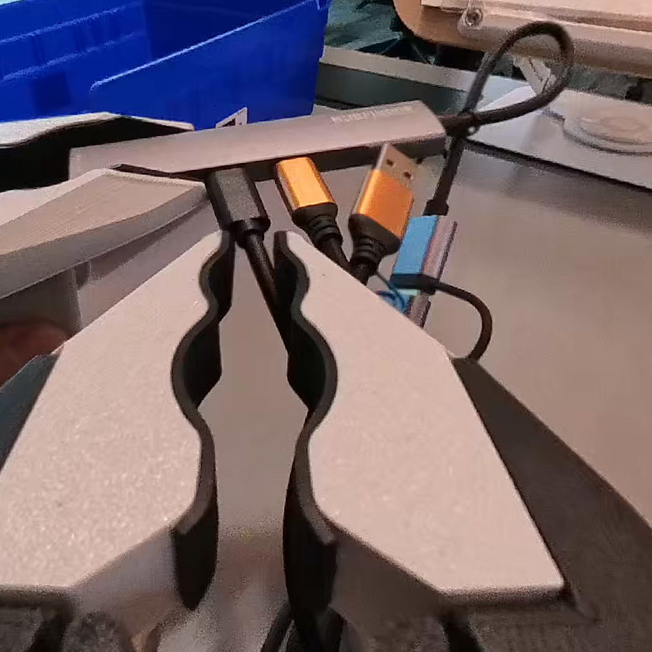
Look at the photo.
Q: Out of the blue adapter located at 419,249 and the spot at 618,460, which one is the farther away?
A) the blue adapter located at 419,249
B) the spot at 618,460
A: B)
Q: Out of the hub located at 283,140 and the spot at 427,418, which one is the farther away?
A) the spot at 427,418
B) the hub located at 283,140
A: B)
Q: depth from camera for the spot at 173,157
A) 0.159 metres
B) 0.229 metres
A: A)
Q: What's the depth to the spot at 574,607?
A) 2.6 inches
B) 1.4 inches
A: A)
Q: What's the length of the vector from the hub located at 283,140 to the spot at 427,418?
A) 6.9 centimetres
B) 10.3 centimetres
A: B)
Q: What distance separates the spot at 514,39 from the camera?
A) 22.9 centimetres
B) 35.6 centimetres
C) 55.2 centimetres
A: A)
